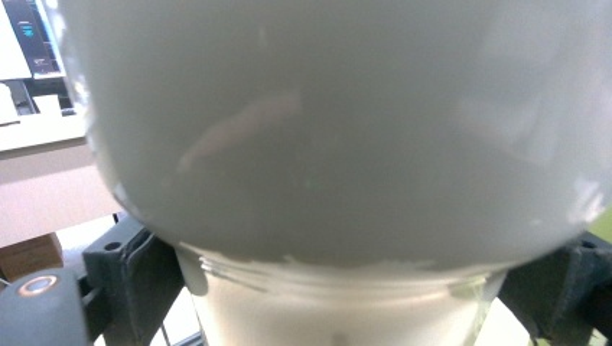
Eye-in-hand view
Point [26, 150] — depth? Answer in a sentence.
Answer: The camera sees point [26, 150] at a depth of 43.5 inches.
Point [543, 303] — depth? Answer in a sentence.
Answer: The camera sees point [543, 303] at a depth of 2.8 inches.
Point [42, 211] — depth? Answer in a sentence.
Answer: The camera sees point [42, 211] at a depth of 46.7 inches.
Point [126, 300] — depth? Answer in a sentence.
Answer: The camera sees point [126, 300] at a depth of 2.6 inches.
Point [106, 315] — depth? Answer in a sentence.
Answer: The camera sees point [106, 315] at a depth of 2.6 inches.
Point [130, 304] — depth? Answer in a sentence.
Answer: The camera sees point [130, 304] at a depth of 2.7 inches.
